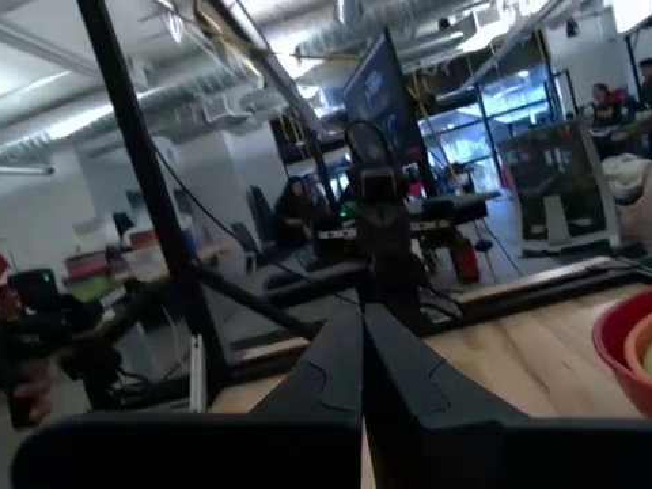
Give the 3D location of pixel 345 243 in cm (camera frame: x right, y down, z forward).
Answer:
(2.6, -0.1, 60.2)

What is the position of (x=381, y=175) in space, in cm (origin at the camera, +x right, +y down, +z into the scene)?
(7.5, -9.4, 61.1)

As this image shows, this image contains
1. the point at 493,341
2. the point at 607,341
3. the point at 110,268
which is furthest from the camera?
the point at 110,268

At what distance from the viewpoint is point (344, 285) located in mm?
1122

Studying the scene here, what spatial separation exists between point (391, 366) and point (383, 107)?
4.337 feet

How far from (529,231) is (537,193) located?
0.667 feet

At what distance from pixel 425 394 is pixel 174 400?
0.766m

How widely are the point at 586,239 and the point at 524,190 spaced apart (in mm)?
393

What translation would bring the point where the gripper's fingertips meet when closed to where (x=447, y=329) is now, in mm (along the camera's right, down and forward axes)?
(190, 119, 611)

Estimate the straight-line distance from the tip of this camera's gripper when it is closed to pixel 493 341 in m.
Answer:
0.585

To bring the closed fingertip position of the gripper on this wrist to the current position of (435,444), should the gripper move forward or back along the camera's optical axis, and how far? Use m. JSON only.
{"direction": "back", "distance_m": 0.055}

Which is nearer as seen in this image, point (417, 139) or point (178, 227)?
point (178, 227)

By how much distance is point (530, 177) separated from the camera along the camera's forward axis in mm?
2360

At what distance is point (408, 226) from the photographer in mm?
594

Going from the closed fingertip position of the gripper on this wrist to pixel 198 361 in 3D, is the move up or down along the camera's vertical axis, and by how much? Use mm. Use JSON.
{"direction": "down", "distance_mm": 168}

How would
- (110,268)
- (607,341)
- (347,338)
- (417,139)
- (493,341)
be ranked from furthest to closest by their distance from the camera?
1. (110,268)
2. (417,139)
3. (493,341)
4. (607,341)
5. (347,338)

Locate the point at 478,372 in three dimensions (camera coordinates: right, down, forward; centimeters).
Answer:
(19.4, 16.3, 56.3)

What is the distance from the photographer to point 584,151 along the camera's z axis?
2184 millimetres

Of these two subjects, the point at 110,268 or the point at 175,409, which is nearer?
the point at 175,409

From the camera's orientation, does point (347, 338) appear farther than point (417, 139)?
No

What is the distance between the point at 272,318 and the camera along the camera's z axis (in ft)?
2.476

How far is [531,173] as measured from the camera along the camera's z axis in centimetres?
235.4

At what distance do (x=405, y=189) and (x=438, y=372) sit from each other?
585 millimetres

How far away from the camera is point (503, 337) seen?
0.638 meters

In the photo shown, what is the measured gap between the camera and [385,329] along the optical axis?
0.293ft

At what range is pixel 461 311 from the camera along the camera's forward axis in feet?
2.440

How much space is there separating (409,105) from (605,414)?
936 mm
